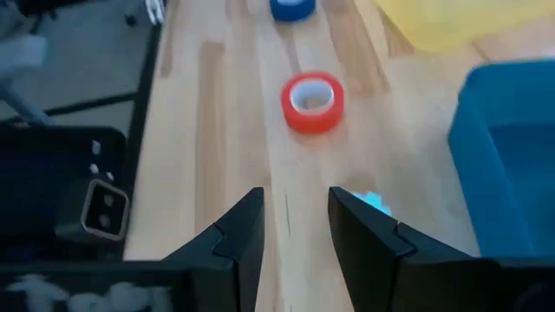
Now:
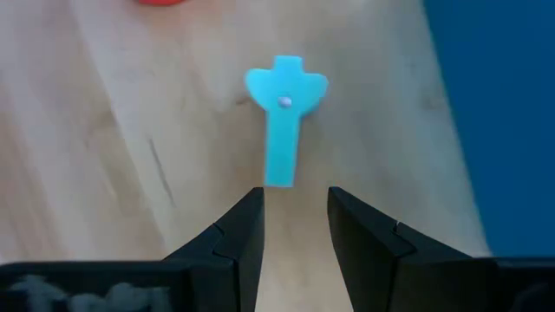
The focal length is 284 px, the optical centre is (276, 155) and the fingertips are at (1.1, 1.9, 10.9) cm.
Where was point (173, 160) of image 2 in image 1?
[296, 209]
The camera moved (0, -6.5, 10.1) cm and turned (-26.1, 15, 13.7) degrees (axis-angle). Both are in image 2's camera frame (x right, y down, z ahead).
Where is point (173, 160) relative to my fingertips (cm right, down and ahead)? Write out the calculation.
In image 1: (296, 209)
Lens distortion: small
Corrected for the turn = (296, 209) rotated by (26.1, -15, -13.7) degrees = (217, 80)
Shift in y = 80 - 160 = -80 px
Pixels from centre = 80 - 155 = -75 px
Depth = (focal length × move down - pixels from centre × move ahead) / shift = (284 × (-6.5) - (-75) × 10.1) / (-80) = (-1846 - (-757.5)) / (-80) = -1088.5 / (-80) = 13.6 cm
Right of the camera = (x - centre x) × depth / focal length = (173 - 276) × 13.6 / 284 = -4.9 cm
Down from the camera = (y - centre y) × depth / focal length = (160 - 155) × 13.6 / 284 = 0.2 cm
Offset = (right, down, depth) - fingertips = (-4.9, 0.2, 13.6) - (1.1, 1.9, 10.9) = (-6.0, -1.7, 2.7) cm
Between the fingers? no
